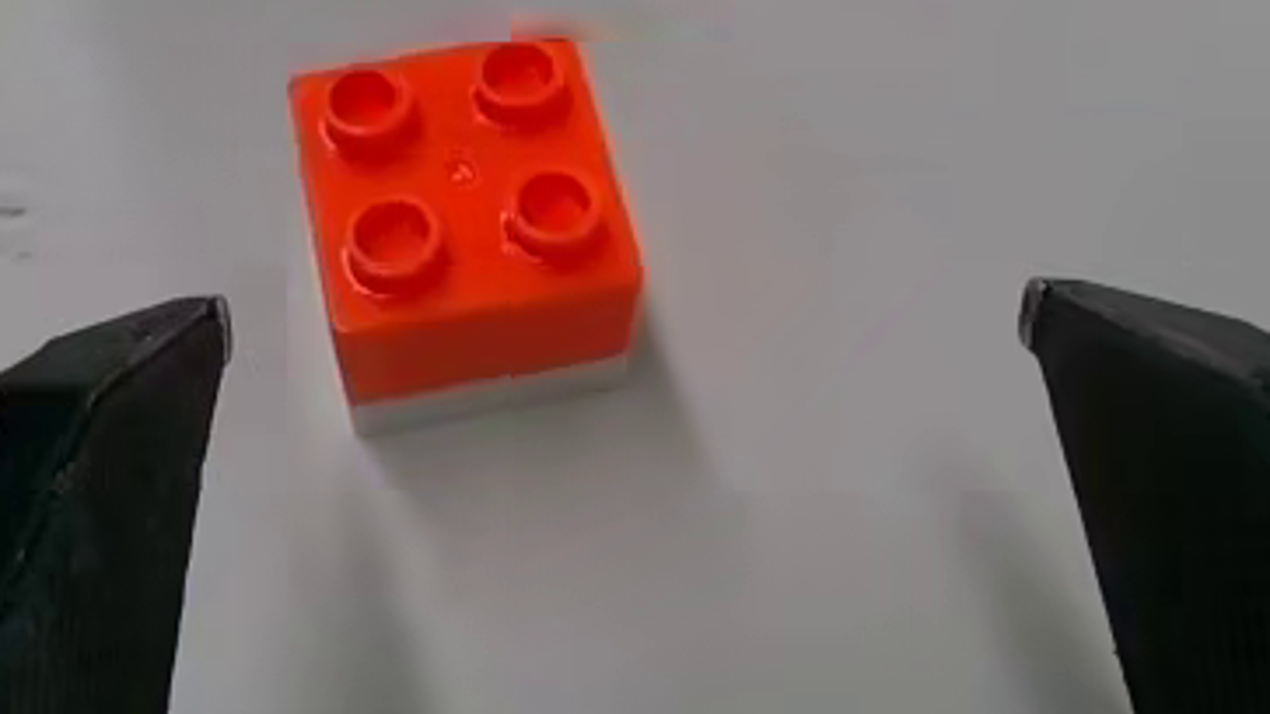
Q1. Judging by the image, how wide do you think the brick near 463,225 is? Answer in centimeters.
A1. 3.0 cm

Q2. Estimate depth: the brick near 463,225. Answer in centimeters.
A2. 13.6 cm

